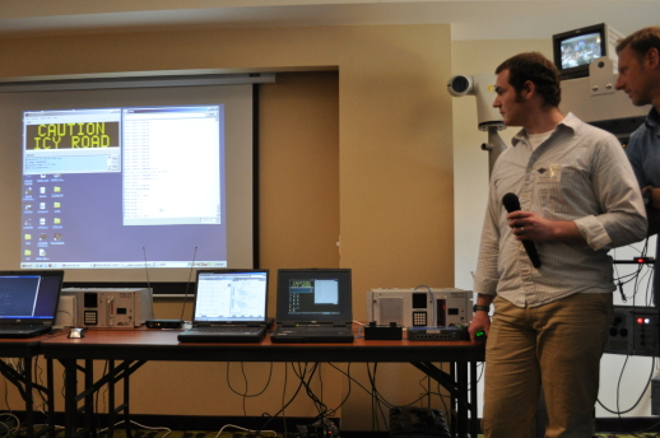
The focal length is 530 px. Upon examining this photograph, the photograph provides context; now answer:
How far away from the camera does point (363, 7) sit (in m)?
3.39

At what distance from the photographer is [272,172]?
152 inches

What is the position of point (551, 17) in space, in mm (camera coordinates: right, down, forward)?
(1452, -1328, 3607)

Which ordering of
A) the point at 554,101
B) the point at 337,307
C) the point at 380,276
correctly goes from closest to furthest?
the point at 554,101 < the point at 337,307 < the point at 380,276

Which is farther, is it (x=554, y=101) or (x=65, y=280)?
(x=65, y=280)

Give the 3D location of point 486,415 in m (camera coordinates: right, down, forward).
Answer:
(0.56, 0.71, 1.91)

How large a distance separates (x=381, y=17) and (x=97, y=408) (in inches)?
128

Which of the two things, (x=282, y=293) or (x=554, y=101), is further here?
(x=282, y=293)

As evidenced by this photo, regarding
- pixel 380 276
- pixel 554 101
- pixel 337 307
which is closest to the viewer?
pixel 554 101

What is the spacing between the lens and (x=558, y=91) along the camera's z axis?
1.95m

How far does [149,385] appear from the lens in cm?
376

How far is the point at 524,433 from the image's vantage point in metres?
1.84

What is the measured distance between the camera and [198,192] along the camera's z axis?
375cm

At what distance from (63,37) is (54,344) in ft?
7.80

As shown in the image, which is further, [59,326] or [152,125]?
[152,125]

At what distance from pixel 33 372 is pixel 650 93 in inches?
164

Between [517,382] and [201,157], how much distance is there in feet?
8.79

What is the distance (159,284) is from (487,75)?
260 cm

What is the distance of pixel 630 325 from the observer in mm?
2631

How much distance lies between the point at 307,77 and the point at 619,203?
2.60 m

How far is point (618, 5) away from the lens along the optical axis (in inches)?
136

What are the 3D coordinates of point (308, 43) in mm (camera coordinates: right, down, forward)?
(-146, -1187, 3622)

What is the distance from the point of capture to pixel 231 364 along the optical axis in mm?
3769
